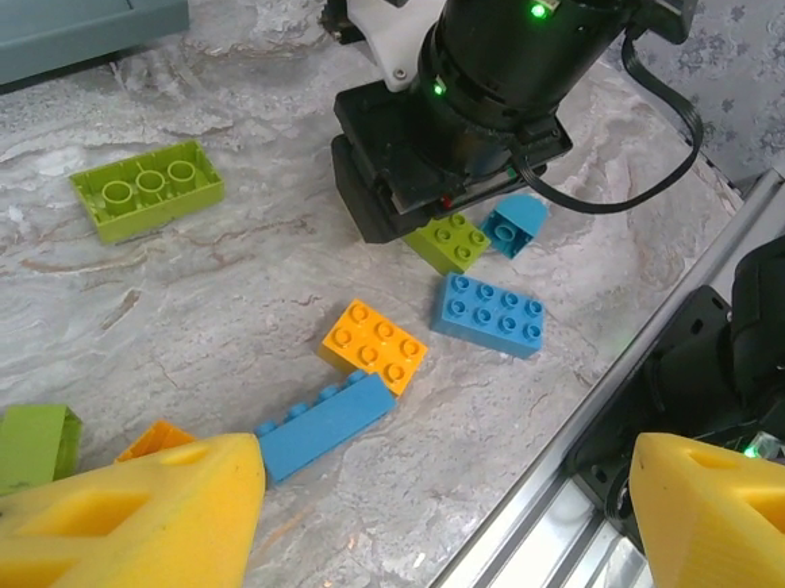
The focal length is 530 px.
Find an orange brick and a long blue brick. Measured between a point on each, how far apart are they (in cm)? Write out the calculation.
Orange brick: pixel (365, 341), depth: about 27.3 cm
Long blue brick: pixel (343, 411), depth: about 24.1 cm
Offset across the image: about 2.8 cm
Depth offset = 27.3 - 24.1 = 3.2 cm
Distance = sqrt(offset across the image^2 + depth offset^2) = sqrt(2.8^2 + 3.2^2) = 4.3 cm
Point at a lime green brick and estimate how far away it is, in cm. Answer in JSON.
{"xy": [41, 435], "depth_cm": 19.6}
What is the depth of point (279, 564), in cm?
23.1
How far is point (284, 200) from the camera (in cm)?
31.6
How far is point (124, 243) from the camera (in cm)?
27.0
